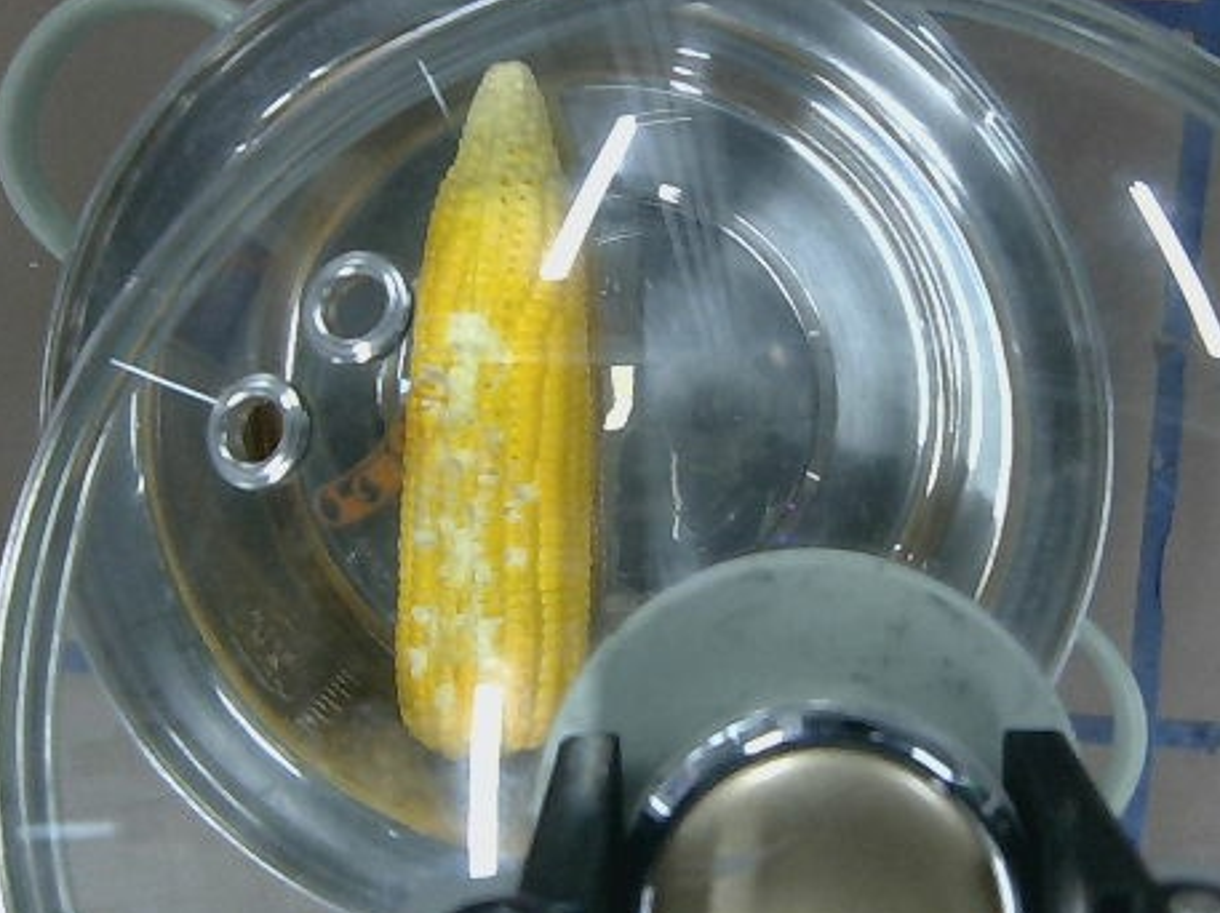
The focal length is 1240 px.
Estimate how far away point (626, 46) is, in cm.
22.6
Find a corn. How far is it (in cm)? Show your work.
Pixel: (495, 513)
Opposite edges: (407, 406), (592, 413)
Size in the image = sqrt((592 - 407)^2 + (413 - 406)^2) = 185 px
Physical size ≈ 4.1 cm
Distance from the camera = focal length * physical size / size in the image = 1240 * 4.1 / 185 = 27.5 cm
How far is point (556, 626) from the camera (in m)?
0.277
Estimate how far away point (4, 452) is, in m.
0.410
